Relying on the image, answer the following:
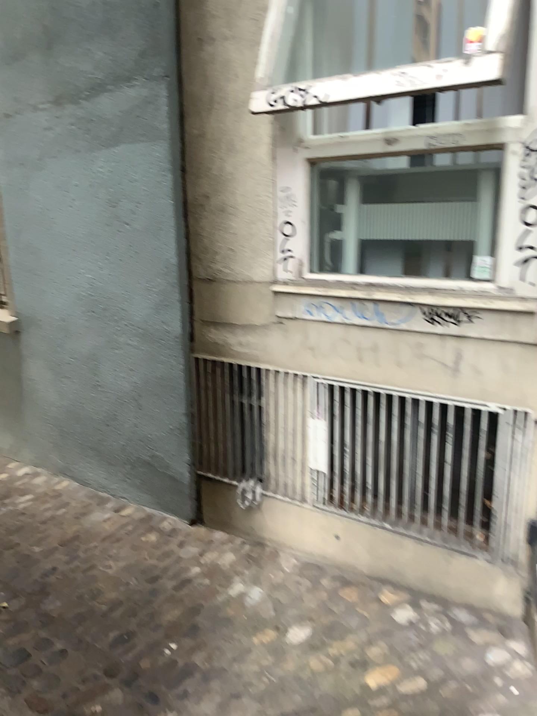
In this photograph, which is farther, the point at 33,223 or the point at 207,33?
the point at 33,223

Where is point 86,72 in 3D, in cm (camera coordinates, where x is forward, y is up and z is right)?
(289, 135, -88)

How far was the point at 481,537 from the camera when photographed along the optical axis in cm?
222

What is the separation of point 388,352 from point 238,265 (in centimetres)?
79

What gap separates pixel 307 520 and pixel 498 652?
2.96 ft

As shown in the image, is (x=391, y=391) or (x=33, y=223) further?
(x=33, y=223)

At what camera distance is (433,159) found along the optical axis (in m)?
2.09

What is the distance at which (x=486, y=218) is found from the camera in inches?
83.6

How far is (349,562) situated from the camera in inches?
99.5

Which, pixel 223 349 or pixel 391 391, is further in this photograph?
pixel 223 349

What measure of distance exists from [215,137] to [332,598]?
1.98 metres

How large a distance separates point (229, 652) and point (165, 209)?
6.07 ft

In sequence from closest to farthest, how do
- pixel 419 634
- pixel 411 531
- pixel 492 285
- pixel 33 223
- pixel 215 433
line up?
pixel 492 285
pixel 419 634
pixel 411 531
pixel 215 433
pixel 33 223

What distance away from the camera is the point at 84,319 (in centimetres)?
337

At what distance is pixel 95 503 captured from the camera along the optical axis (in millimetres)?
3471

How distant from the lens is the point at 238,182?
8.29ft

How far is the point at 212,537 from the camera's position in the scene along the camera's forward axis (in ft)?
9.65

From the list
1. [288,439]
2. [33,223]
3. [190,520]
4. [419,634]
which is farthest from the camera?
[33,223]

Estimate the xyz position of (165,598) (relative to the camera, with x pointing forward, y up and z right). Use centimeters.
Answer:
(251, -105, -43)

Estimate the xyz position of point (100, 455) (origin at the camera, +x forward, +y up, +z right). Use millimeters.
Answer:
(3537, -629, -991)

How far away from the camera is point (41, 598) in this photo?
8.46 ft

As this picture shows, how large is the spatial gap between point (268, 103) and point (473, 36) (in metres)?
0.88

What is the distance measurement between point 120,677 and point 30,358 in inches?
93.9
